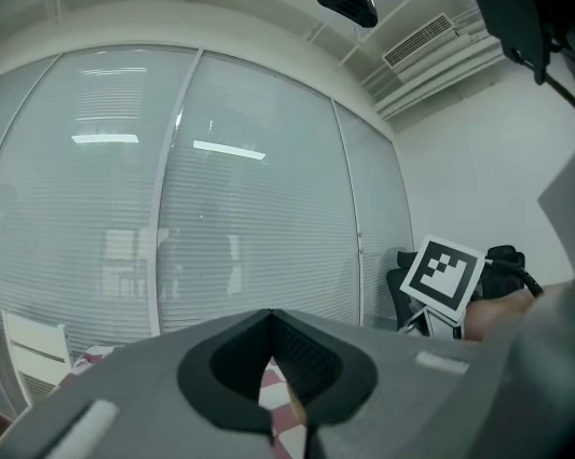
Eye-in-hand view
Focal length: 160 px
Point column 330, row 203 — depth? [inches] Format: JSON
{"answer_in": 35}
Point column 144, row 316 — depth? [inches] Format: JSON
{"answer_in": 15}
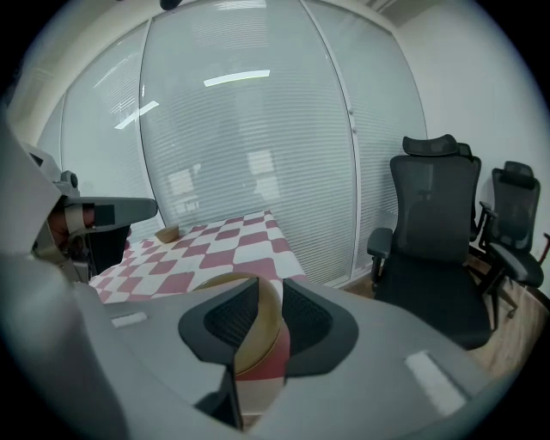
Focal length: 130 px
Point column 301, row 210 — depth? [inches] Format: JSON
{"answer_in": 25}
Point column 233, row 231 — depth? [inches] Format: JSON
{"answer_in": 16}
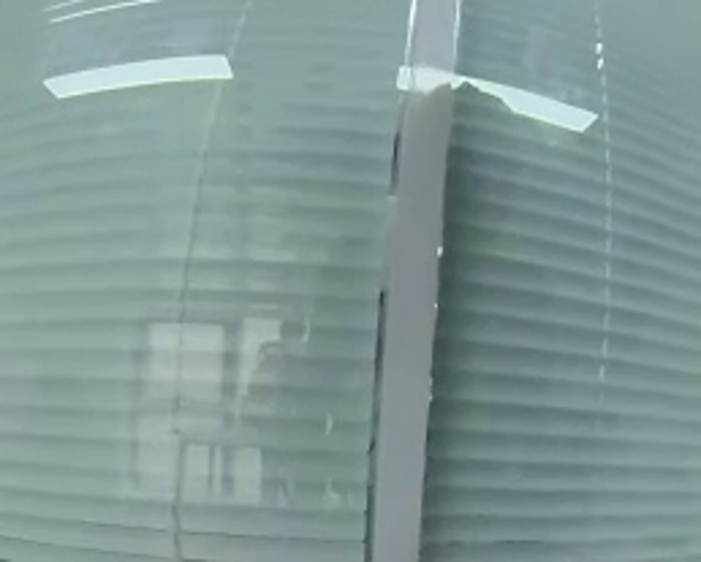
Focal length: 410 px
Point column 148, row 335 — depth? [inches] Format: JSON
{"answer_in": 11}
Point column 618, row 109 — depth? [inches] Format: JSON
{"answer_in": 13}
